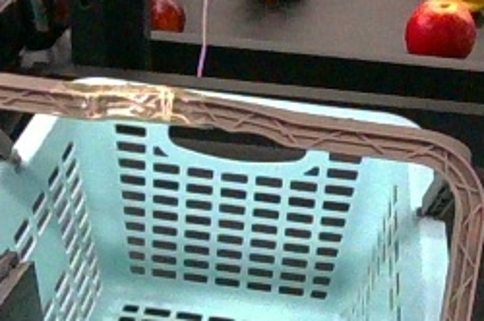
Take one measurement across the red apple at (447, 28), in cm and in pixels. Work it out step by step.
Real size ~ 9.4 cm
Endpoints: (407, 28), (475, 28)
Apparent size = 475 - 407 = 68 px
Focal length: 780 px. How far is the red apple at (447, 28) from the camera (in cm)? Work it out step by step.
Distance = focal length * real size / apparent size = 780 * 9.4 / 68 = 107.8 cm
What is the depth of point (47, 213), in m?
0.556
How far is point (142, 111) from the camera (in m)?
0.365
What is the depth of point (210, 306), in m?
0.685
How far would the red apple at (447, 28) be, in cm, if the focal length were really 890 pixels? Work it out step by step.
Distance = focal length * real size / apparent size = 890 * 9.4 / 68 = 123.0 cm
